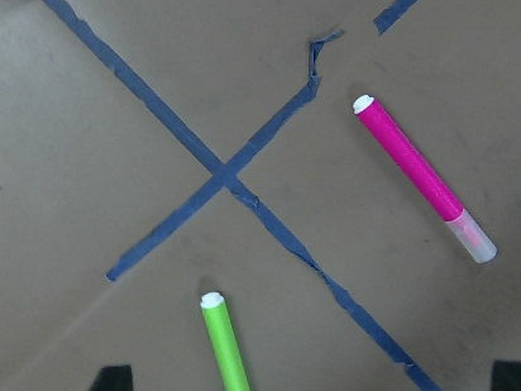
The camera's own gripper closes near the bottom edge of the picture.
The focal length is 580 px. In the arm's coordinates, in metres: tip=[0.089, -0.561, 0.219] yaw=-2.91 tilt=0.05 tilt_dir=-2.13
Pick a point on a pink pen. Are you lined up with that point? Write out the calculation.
Pink pen: at (373, 115)
Spot straight below the gripper: (274, 234)
Gap right in the image ≈ 0.063 m
Gap up in the image ≈ 0.076 m
Image right, in the arm's axes = (cos(yaw), sin(yaw)) = (cos(-2.91), sin(-2.91)) = (-0.973, -0.230)
Image up, in the arm's axes = (-sin(yaw), cos(yaw)) = (0.230, -0.973)
Move = gap right * image right + gap up * image up = 0.063 * (-0.973, -0.230) + 0.076 * (0.230, -0.973) = (-0.044, -0.088) m
Target = tip + move = (0.089, -0.561) + (-0.044, -0.088) = (0.045, -0.649) m
Distance to move = sqrt((-0.044)^2 + (-0.088)^2) = 0.098 m
Lined up (within 0.02 m)? 0.098 >= 0.02, so no
